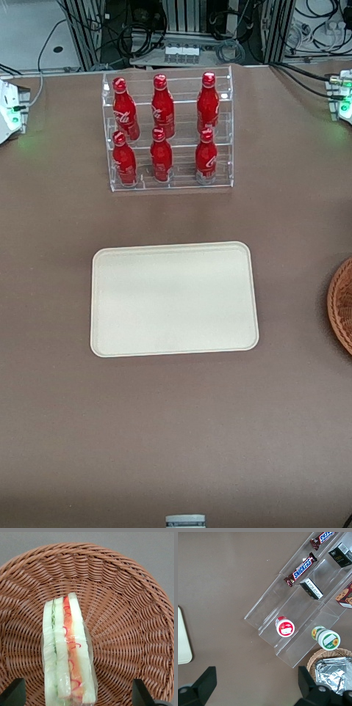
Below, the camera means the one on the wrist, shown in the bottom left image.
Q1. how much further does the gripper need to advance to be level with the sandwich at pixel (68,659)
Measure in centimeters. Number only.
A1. 2.1

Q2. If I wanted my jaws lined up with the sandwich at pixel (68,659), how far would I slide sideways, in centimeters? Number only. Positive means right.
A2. -1.3

